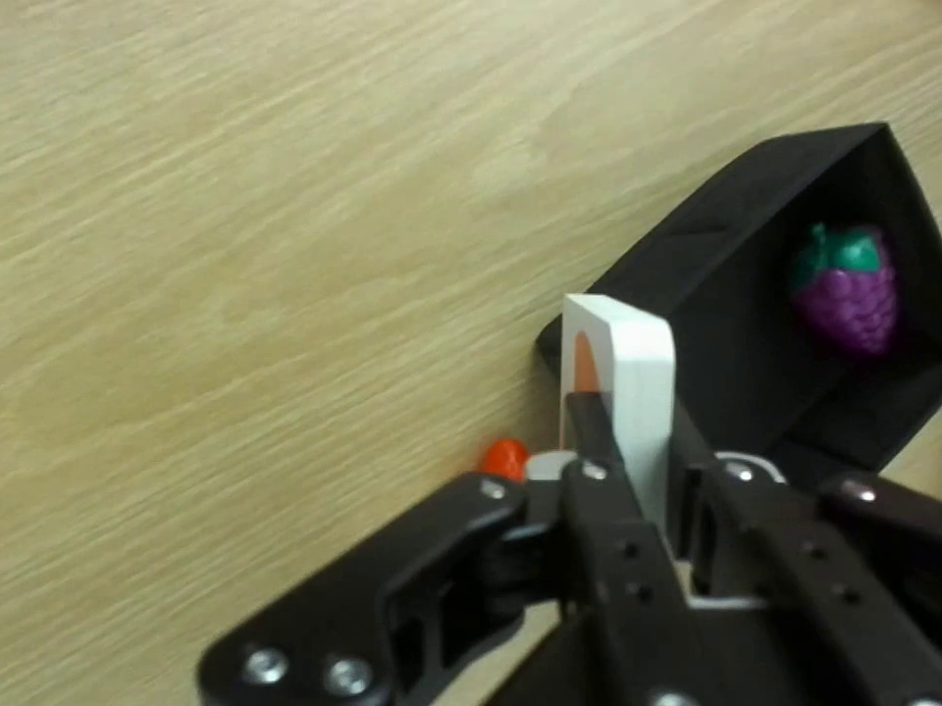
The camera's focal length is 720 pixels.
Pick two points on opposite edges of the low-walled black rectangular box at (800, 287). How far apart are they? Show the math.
Physical span ≈ 15.6 cm
Opposite edges: (713, 176), (915, 433)
Span in the image = √((915 − 713)² + (433 − 176)²) = 327 px
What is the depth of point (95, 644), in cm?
27.7
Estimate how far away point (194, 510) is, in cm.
28.3
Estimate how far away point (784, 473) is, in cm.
36.5
